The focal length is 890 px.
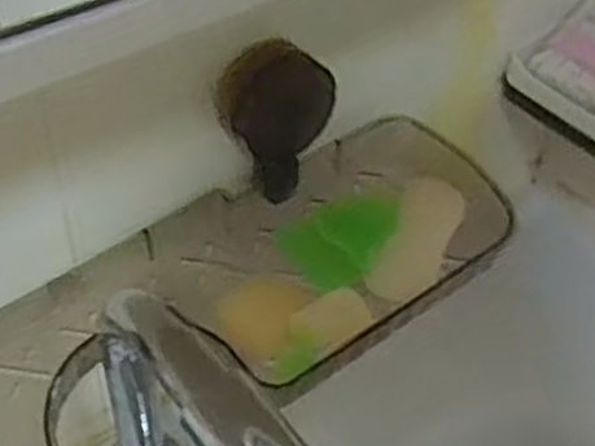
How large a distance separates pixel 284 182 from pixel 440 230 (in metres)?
0.09

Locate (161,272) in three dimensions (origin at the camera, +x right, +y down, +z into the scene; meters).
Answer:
(-0.072, 0.026, 0.466)

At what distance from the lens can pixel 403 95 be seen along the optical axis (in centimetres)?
56.0

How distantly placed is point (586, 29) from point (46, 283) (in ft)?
1.19

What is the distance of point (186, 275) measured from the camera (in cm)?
47.1

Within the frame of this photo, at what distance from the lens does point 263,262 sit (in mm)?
483

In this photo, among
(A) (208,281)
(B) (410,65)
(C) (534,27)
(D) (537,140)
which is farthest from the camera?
(D) (537,140)

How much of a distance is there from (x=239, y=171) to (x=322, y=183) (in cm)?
7.7

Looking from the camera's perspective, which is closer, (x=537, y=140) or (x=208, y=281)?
(x=208, y=281)

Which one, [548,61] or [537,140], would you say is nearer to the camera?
[548,61]

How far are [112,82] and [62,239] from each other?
8.1 centimetres

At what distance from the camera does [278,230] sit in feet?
1.59

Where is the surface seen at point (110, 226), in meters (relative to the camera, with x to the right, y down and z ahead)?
(-0.095, 0.002, 0.448)

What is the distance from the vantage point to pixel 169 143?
0.45m

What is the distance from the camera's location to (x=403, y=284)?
471 mm

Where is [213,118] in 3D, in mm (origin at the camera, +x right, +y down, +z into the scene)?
(-43, -53, 448)

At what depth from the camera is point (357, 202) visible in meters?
0.49

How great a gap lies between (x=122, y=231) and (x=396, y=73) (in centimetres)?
20.6

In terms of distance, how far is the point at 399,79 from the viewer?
1.816 ft

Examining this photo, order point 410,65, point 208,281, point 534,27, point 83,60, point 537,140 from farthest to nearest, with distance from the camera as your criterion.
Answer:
point 537,140 > point 534,27 > point 410,65 > point 208,281 > point 83,60

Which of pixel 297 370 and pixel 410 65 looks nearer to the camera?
pixel 297 370

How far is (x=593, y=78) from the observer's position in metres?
0.55

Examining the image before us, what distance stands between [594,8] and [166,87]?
0.29 meters
